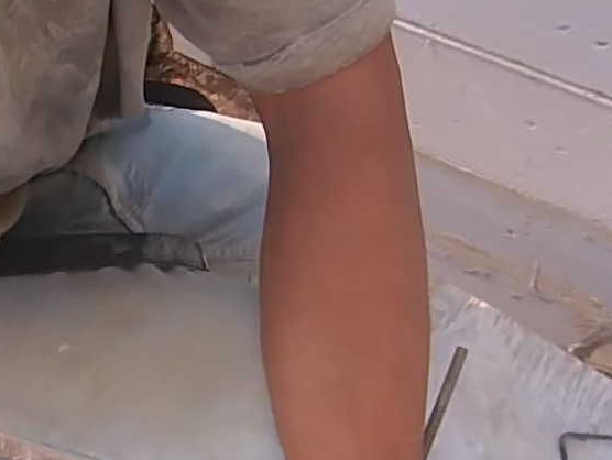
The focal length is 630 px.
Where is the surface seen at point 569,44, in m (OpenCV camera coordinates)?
(0.241, -0.171, 0.592)

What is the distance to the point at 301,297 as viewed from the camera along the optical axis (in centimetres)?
26.7

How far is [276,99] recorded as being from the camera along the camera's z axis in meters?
0.275

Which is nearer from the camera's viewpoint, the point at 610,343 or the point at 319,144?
the point at 319,144

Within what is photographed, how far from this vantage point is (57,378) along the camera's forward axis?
32.2 centimetres

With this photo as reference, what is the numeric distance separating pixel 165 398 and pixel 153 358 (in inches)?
0.80

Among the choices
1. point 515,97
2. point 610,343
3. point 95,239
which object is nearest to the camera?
point 95,239

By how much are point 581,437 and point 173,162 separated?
0.496 m

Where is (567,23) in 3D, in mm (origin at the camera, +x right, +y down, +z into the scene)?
(232, -185, 574)

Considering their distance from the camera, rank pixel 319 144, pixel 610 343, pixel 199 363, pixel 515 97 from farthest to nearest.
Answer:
pixel 610 343 → pixel 515 97 → pixel 199 363 → pixel 319 144

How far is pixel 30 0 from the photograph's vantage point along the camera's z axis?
0.832ft

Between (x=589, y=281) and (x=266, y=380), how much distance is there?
0.729 m

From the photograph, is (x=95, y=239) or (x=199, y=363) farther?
(x=95, y=239)

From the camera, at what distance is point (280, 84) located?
26.3 centimetres

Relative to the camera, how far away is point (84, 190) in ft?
1.443

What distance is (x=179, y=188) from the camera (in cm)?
50.6

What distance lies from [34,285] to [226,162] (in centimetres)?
23.2

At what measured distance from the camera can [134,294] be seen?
330mm

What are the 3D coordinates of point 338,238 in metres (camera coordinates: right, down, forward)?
(0.013, 0.003, 0.259)

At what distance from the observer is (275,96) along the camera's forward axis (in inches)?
10.79

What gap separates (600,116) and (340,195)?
0.485 m

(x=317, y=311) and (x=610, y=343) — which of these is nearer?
(x=317, y=311)

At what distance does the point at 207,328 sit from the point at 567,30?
0.455 metres
